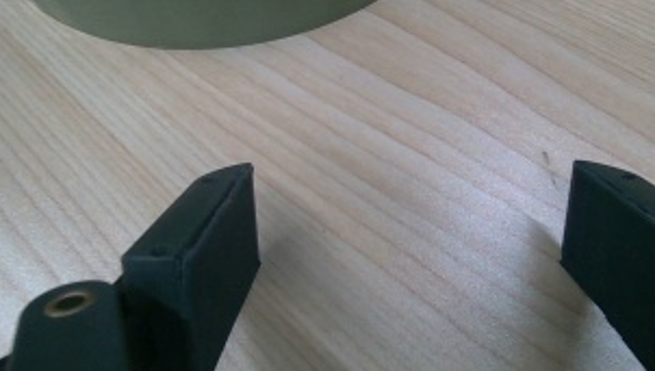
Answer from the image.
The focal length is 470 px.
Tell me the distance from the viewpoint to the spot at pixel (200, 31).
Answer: 13.1 cm
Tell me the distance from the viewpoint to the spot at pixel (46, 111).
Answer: 13.1 cm
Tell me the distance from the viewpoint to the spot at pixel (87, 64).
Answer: 13.8 cm
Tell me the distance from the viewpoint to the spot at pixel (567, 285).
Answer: 9.8 cm
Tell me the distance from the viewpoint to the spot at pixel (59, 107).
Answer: 13.1 cm
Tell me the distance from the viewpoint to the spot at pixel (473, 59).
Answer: 12.8 cm
